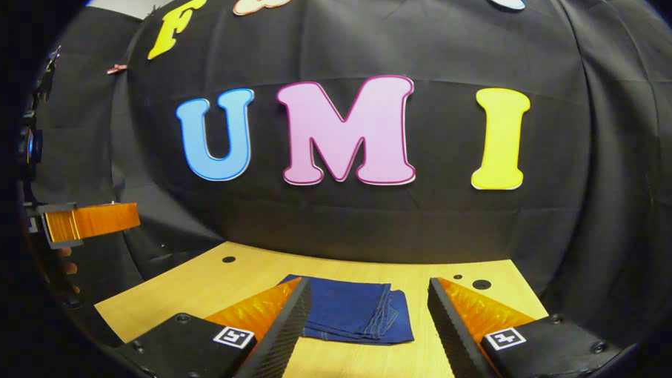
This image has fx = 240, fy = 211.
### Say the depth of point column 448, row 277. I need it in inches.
Approx. 22.9 in

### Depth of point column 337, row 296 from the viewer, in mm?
Approx. 520 mm

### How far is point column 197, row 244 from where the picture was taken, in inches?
Approx. 33.7 in

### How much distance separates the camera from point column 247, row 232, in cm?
Approx. 80.1 cm

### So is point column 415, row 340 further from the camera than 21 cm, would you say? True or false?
True

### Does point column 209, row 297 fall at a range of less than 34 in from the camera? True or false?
True

